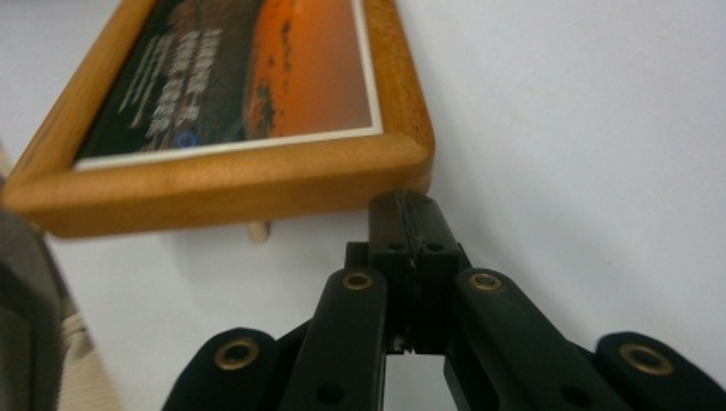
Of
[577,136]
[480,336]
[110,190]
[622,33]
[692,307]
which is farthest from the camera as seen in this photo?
[622,33]

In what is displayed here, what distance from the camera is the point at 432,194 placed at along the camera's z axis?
0.160m

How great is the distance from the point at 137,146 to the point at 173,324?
70mm

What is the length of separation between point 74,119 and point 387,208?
9.8cm

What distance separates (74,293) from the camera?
15.1 cm

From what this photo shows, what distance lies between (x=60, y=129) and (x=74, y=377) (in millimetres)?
96

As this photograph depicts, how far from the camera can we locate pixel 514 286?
7.0 cm

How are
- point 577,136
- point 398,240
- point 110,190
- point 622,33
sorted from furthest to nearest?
point 622,33 → point 577,136 → point 110,190 → point 398,240

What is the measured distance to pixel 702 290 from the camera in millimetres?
139

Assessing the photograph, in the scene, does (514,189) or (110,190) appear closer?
(110,190)

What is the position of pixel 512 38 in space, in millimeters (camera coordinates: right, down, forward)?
(77, -85, 190)

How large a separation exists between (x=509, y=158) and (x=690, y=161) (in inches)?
3.03

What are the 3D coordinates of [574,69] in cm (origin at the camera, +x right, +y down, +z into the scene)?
(10.4, -6.6, 18.1)

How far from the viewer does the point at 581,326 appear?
0.137 metres

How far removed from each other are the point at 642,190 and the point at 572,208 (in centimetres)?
3.2

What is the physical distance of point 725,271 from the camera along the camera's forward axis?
14.2cm

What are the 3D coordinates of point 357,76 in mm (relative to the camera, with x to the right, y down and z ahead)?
(-2, -44, 128)

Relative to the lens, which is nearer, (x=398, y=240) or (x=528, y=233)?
(x=398, y=240)

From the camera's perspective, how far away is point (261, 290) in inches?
5.79

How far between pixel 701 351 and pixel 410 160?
12.7cm

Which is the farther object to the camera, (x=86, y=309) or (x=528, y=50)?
(x=528, y=50)

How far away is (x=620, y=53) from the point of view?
18.3cm

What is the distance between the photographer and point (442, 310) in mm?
78
